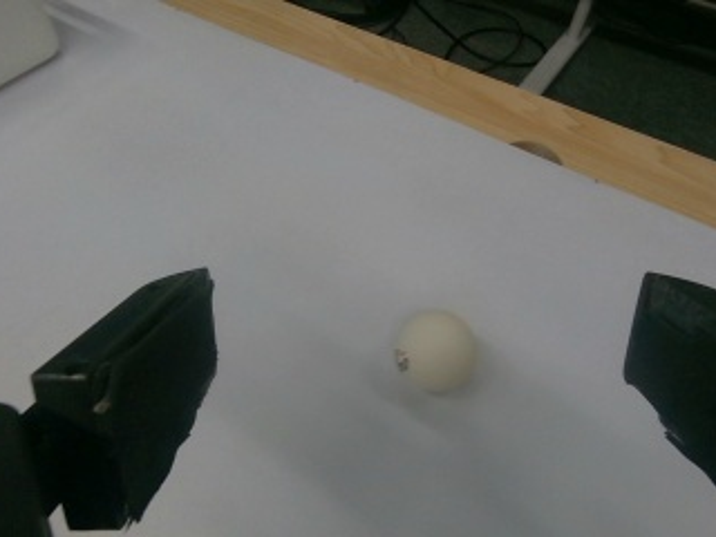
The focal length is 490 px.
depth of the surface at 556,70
Around 146.8 cm
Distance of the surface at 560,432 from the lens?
Around 24.2 cm
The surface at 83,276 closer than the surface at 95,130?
Yes
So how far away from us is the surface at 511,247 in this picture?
Around 30.6 cm
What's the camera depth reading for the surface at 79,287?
Around 28.5 cm
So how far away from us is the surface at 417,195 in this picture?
Around 32.9 cm
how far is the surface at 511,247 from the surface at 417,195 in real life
Around 7.1 cm
